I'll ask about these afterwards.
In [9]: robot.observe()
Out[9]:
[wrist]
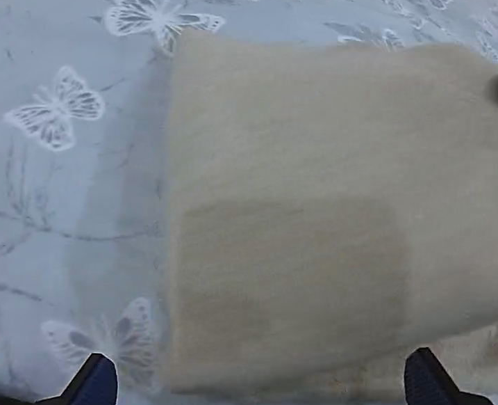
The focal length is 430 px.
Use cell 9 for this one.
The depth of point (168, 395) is 22cm.
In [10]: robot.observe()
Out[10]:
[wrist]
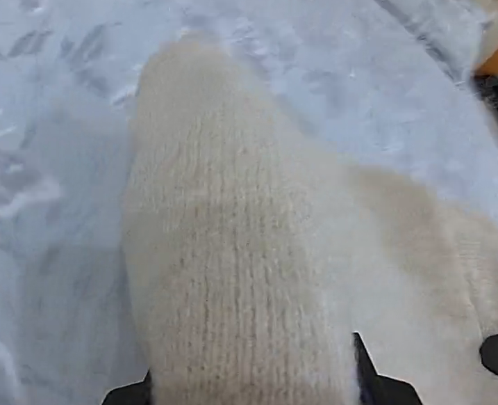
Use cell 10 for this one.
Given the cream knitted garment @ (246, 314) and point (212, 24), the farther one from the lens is point (212, 24).
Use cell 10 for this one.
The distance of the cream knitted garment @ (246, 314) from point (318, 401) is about 2cm.
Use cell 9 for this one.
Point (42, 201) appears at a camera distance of 25cm.
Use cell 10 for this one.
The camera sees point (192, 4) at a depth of 44cm.
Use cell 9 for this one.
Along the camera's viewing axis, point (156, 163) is 30cm out.
